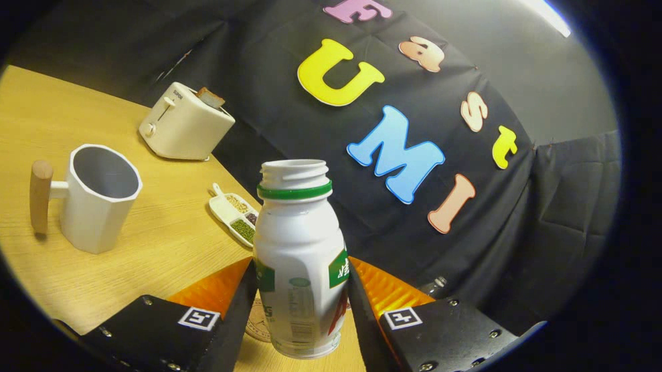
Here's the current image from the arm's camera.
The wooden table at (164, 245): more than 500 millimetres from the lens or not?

No

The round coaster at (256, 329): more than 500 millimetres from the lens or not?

No

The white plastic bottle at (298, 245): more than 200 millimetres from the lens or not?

No

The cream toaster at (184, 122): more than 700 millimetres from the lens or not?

No

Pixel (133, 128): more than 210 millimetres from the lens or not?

Yes

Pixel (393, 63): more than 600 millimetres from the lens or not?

Yes

